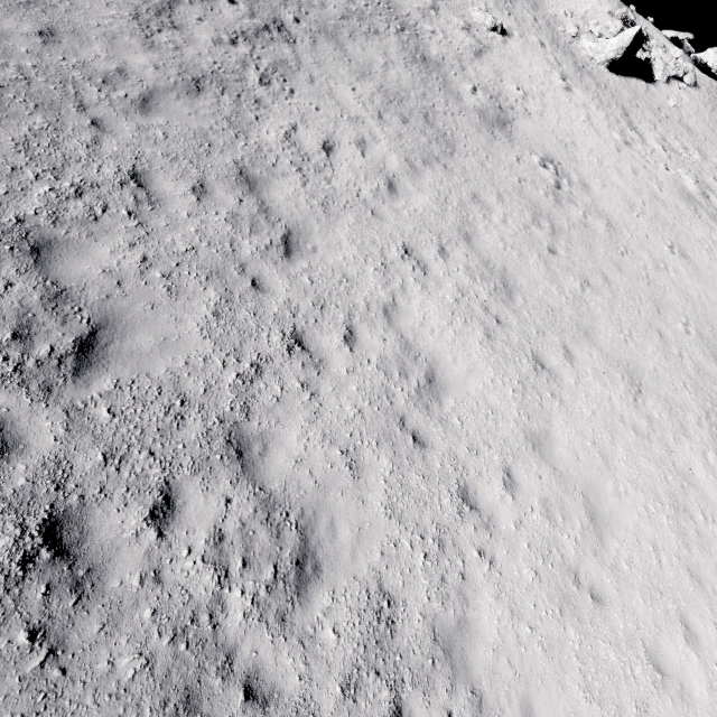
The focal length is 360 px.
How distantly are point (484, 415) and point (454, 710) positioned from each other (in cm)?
464

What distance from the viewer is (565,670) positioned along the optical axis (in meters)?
5.65

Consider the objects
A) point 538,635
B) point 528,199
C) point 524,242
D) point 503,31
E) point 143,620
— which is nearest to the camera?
point 143,620

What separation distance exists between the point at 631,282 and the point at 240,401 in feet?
42.3

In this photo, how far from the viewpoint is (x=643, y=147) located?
762 inches

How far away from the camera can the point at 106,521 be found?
13.8 ft

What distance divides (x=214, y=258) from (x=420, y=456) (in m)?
5.18

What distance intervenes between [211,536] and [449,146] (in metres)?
13.3

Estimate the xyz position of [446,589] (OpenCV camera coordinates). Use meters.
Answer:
(1.37, 3.60, 5.58)

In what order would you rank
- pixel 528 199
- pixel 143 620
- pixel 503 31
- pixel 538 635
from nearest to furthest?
pixel 143 620 → pixel 538 635 → pixel 528 199 → pixel 503 31

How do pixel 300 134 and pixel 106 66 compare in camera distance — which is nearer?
pixel 106 66

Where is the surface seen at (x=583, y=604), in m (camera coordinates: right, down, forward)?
(3.92, 4.29, 6.25)

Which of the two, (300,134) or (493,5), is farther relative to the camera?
(493,5)

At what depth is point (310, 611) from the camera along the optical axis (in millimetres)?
4711

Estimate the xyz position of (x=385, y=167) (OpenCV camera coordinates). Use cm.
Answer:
(79, -552, 1035)

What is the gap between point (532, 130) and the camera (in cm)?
1541

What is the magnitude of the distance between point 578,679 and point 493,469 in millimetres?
3291

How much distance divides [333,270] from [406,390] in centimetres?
298

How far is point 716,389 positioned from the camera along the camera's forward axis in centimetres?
1038

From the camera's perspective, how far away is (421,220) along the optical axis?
980cm

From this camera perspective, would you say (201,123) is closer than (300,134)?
Yes

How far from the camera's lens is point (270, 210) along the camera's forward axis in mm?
7695

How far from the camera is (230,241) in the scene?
6828 millimetres
